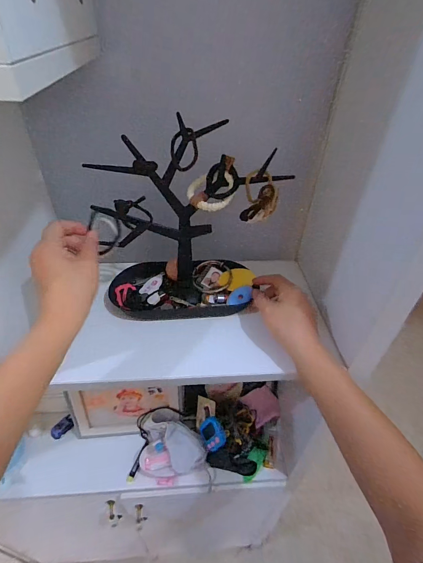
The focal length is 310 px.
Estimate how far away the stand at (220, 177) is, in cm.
42.4
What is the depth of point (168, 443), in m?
0.656
